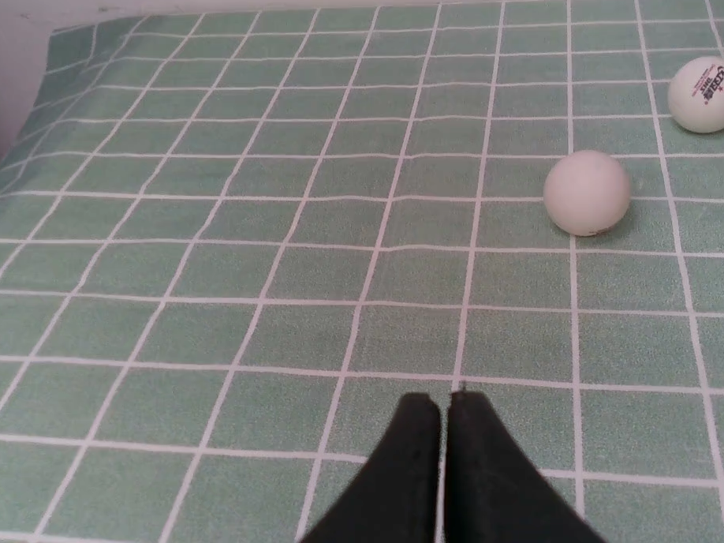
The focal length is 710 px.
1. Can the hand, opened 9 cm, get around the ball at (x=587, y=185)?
Yes
